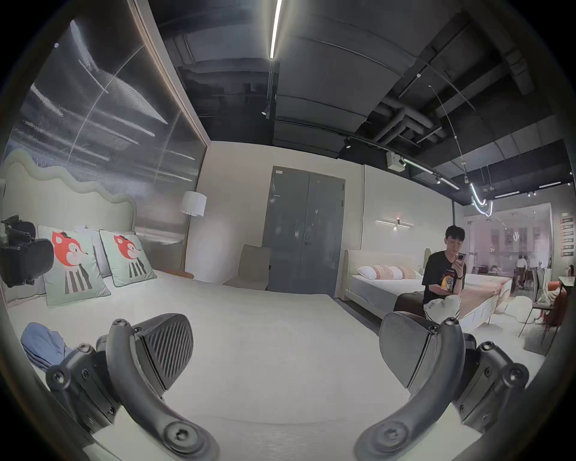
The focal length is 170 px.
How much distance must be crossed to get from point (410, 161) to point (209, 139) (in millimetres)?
3906

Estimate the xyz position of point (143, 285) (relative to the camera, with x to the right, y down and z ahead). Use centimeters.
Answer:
(-96.2, 35.8, 82.7)

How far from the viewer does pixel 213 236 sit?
2790 millimetres

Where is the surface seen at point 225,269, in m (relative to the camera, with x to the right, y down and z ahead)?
(-1.074, 0.659, 2.772)

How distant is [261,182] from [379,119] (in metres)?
2.867

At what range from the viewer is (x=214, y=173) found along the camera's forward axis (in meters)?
2.891

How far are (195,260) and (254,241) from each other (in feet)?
3.737

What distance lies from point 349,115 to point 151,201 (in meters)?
2.826

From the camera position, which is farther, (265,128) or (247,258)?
(265,128)

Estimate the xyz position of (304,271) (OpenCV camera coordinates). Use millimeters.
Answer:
(303, 710, 2987)

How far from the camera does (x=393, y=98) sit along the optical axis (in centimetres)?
203.6

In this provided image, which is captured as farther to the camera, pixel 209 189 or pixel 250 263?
pixel 209 189

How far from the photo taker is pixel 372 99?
5.066 feet

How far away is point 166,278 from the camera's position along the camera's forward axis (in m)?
1.114

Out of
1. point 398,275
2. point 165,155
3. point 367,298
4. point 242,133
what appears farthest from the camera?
point 242,133

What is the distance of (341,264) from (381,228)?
3.861 ft

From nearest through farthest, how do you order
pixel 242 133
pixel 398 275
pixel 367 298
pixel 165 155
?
pixel 165 155 → pixel 367 298 → pixel 398 275 → pixel 242 133

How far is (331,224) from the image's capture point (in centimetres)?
310.4

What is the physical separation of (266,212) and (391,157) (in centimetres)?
310.1

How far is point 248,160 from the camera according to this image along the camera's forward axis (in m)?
2.992

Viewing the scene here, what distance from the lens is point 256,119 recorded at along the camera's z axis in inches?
121.16

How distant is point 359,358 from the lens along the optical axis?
0.492 meters
